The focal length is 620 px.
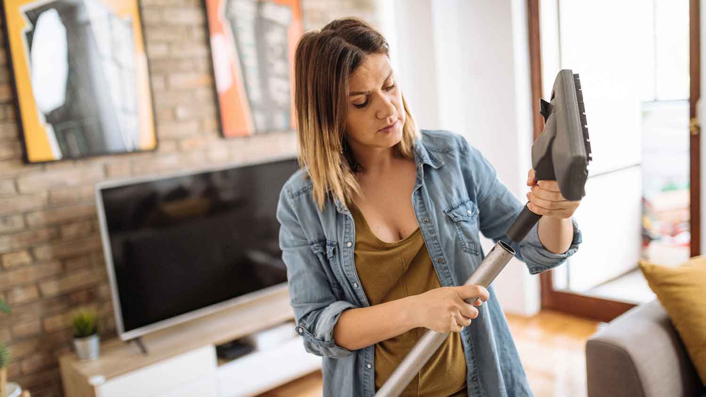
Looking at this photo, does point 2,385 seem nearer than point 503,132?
Yes

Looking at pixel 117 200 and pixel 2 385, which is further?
pixel 117 200

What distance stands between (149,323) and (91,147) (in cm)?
81

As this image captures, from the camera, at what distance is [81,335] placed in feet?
8.41

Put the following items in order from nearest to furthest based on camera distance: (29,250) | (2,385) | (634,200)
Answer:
(2,385)
(29,250)
(634,200)

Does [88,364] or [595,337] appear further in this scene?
[88,364]

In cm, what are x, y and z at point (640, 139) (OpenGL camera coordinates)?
(140, 28, -299)

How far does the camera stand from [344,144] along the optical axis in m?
1.20

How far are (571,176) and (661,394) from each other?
43.6 inches

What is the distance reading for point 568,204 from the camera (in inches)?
34.3

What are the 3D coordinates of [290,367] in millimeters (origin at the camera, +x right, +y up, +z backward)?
(-295, -798, -2918)

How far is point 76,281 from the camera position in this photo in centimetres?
269

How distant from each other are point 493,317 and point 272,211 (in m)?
1.97

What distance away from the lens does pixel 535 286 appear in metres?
3.49

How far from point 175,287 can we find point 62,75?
1020 millimetres

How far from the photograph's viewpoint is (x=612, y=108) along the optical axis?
120 inches

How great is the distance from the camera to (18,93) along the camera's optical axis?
249cm

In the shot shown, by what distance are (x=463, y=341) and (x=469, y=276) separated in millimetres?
127

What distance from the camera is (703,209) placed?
2742 mm

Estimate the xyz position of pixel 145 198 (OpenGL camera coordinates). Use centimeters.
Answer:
(-89, 0, -264)

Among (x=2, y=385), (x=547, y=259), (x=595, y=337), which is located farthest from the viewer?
(x=2, y=385)

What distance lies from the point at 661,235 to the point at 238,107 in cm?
219

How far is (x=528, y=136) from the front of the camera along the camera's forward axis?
338 centimetres
